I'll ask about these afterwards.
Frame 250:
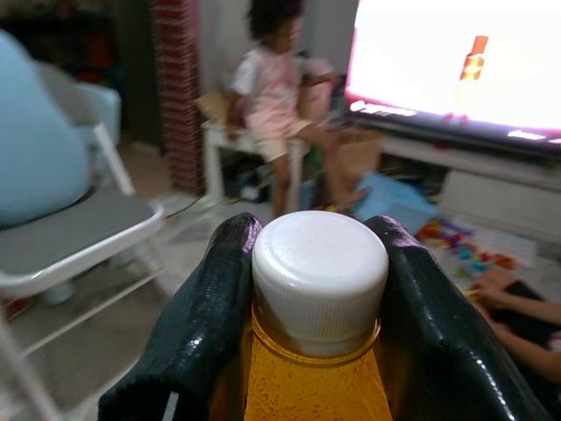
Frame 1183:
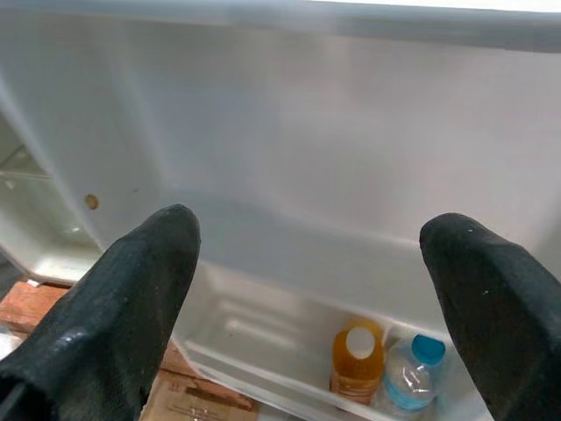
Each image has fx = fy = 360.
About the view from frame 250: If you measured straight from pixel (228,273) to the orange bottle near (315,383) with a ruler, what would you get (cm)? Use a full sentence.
As the crow flies, pixel (228,273) to the orange bottle near (315,383) is 3.1 cm.
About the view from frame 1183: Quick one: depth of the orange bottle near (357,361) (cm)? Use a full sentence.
The distance from the camera to the orange bottle near (357,361) is 40.1 cm.
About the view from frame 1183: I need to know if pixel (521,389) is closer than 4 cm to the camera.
No
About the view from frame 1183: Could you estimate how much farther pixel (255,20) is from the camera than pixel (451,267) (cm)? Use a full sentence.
Seen from the camera, pixel (255,20) lies further off than pixel (451,267) by about 3.4 cm.
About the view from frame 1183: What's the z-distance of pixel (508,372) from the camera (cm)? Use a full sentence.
From the look of it, pixel (508,372) is 6.5 cm from the camera.
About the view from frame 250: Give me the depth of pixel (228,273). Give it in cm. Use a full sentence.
Seen from the camera, pixel (228,273) lies at a depth of 6.8 cm.
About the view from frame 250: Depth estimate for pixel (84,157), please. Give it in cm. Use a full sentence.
The camera's distance to pixel (84,157) comes out to 92.4 cm.
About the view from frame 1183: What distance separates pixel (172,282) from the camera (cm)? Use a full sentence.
From the lens, pixel (172,282) is about 7.9 cm away.
